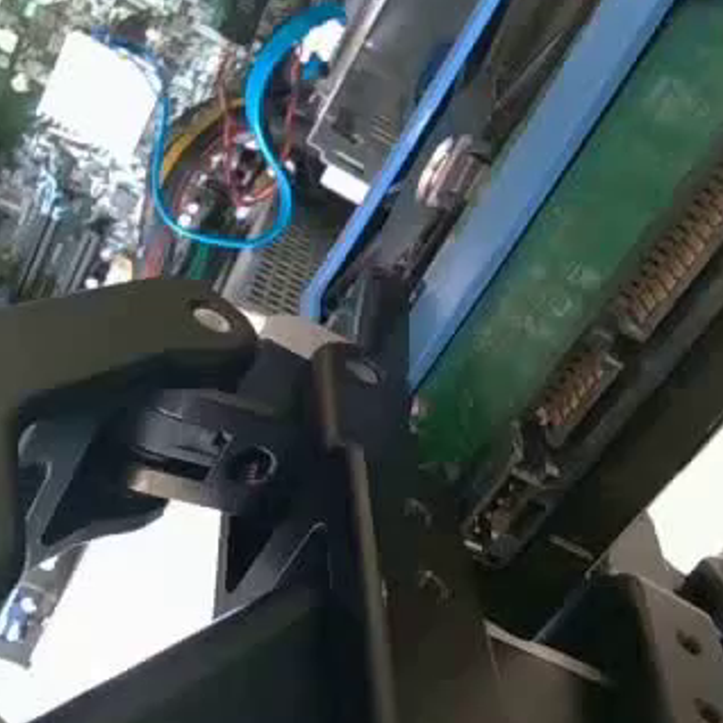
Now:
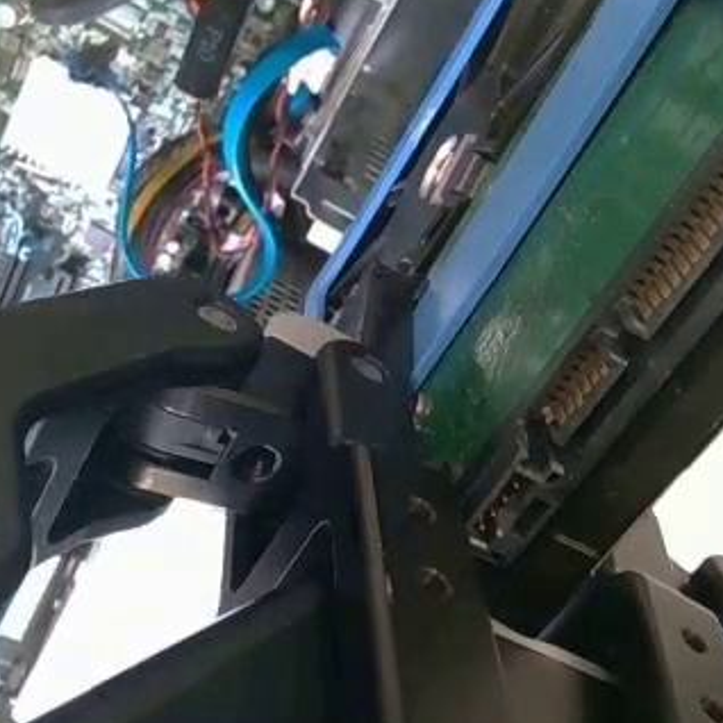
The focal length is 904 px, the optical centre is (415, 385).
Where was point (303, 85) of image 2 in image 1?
[314, 54]
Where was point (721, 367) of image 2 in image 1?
on the gripper
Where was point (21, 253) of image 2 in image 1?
[54, 213]
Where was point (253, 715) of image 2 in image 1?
on the gripper
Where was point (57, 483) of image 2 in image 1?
on the gripper
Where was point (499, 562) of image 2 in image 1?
moved
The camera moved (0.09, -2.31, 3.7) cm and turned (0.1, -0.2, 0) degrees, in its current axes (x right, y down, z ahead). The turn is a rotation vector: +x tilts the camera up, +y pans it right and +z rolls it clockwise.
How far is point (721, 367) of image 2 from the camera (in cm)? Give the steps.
Same point in image 1: it moves with the camera, so can't triangulate
Depth by eye ≈ 9.7 cm
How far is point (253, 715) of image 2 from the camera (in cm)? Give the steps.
Same point in image 1: it moves with the camera, so can't triangulate
Depth by eye ≈ 7.0 cm
